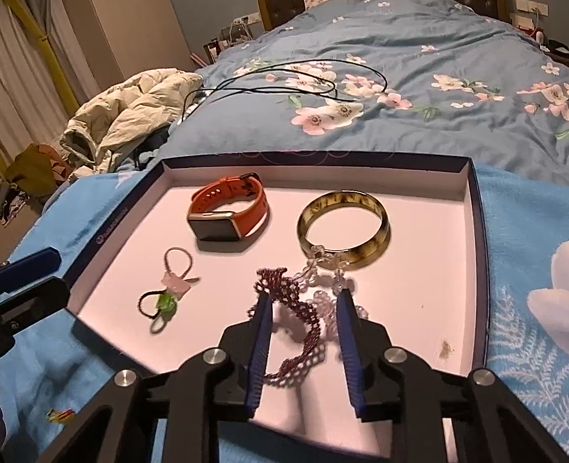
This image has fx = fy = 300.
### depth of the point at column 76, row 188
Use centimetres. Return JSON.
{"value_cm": 42.8}

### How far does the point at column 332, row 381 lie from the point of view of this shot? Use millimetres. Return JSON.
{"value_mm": 133}

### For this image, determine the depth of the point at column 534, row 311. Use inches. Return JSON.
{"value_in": 4.6}

